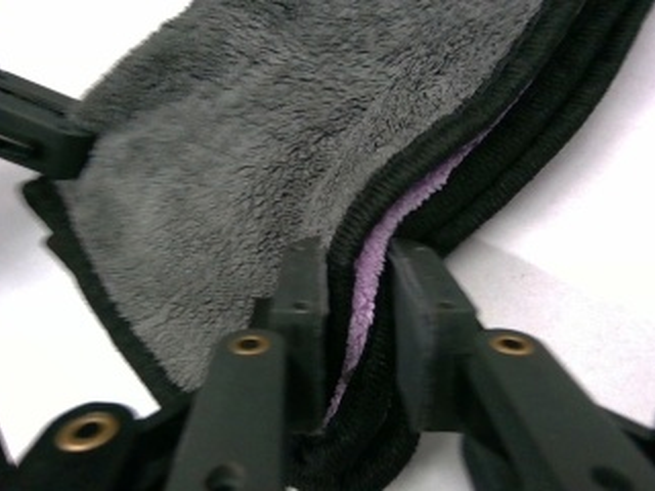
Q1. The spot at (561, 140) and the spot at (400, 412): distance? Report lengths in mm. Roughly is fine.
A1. 68 mm.

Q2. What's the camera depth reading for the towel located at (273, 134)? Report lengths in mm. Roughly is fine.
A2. 134 mm.

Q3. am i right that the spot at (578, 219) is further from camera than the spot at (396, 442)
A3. Yes.

